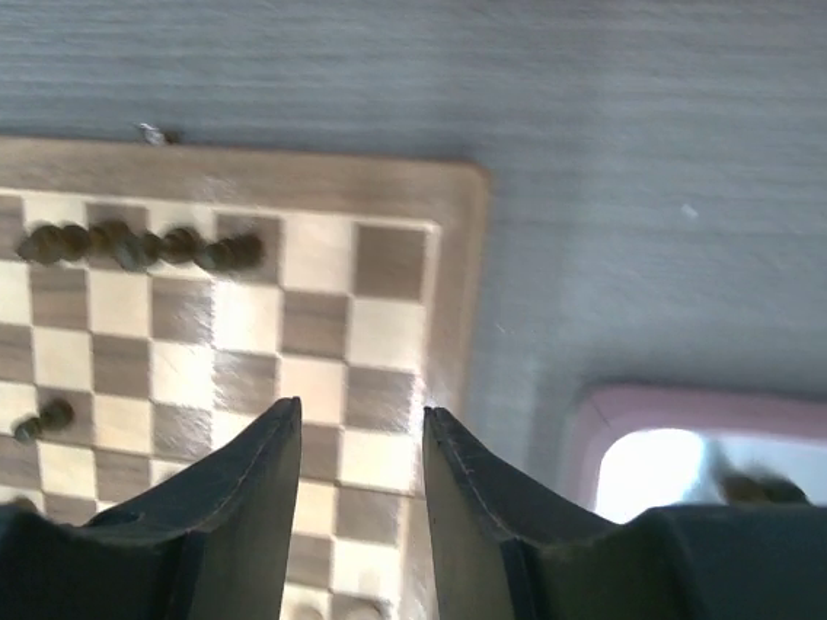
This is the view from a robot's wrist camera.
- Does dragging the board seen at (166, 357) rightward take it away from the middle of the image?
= no
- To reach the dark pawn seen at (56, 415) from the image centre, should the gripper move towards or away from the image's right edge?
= away from
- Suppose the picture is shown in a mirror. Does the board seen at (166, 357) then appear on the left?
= no
